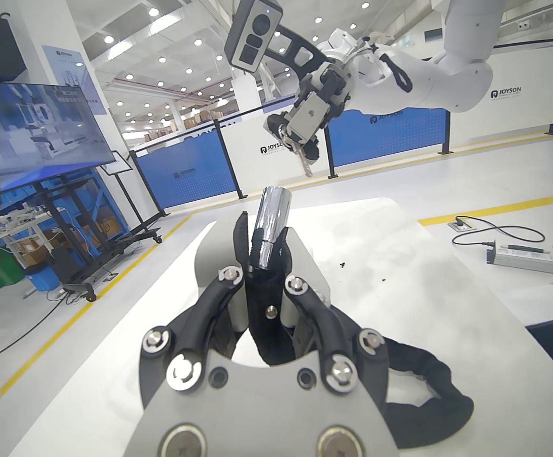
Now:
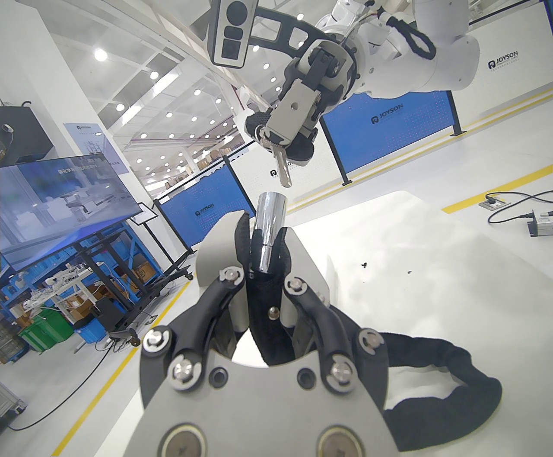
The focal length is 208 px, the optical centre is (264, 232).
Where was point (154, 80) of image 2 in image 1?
[153, 18]
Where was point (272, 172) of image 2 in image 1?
[262, 149]
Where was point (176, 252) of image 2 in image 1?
[147, 211]
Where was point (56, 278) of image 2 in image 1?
[10, 217]
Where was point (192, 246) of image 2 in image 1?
[166, 209]
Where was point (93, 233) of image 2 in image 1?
[56, 175]
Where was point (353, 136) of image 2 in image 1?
[349, 131]
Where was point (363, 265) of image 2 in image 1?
[342, 264]
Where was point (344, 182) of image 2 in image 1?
[331, 176]
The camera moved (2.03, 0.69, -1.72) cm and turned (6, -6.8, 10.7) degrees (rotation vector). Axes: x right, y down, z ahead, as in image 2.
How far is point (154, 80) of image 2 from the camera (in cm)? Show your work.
Match in image 1: (153, 18)
Lens distortion: too large to triangulate
Depth ≈ 388.7 cm
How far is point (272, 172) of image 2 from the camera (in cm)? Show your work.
Match in image 1: (262, 149)
Lens distortion: small
With the camera's turn undone = (262, 149) rotated by (-6, 6.8, -10.7) degrees = (273, 173)
Shift in x = 273 - 272 = 1 px, too small to triangulate
Depth ≈ 309.4 cm
